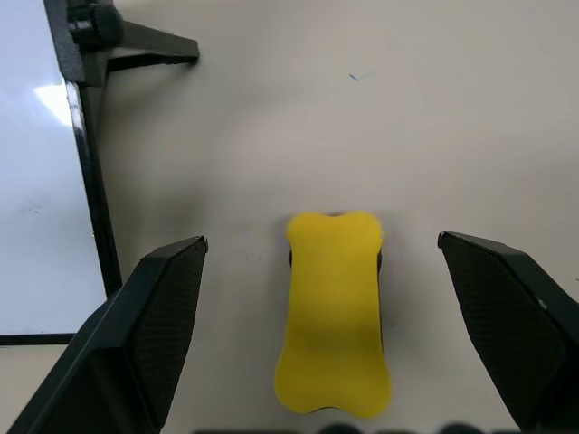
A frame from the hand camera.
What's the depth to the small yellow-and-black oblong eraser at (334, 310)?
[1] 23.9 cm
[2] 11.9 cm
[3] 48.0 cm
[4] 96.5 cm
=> 2
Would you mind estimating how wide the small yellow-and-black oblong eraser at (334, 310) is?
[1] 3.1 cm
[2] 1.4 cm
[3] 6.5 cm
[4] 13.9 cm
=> 1
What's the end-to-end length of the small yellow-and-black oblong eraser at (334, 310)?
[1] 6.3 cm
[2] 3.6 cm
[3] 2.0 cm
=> 1
